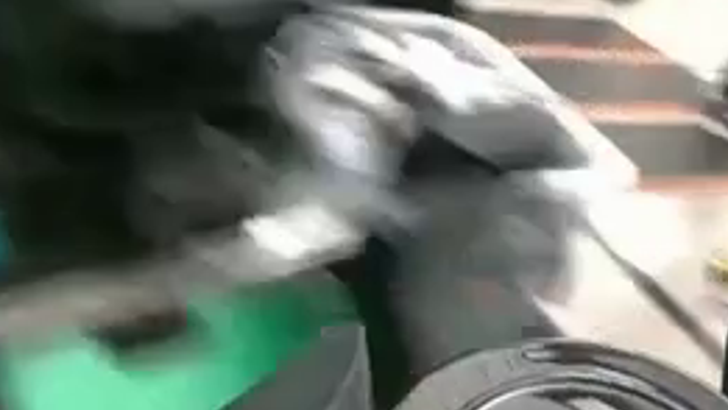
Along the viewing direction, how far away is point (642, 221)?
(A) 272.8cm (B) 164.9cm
(A) 272.8cm

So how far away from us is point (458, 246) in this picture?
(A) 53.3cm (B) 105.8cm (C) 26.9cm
(A) 53.3cm

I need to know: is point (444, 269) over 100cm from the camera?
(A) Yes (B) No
(B) No

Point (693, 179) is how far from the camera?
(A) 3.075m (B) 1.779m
(A) 3.075m

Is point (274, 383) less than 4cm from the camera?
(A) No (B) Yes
(A) No

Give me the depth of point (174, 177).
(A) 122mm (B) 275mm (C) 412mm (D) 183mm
(D) 183mm

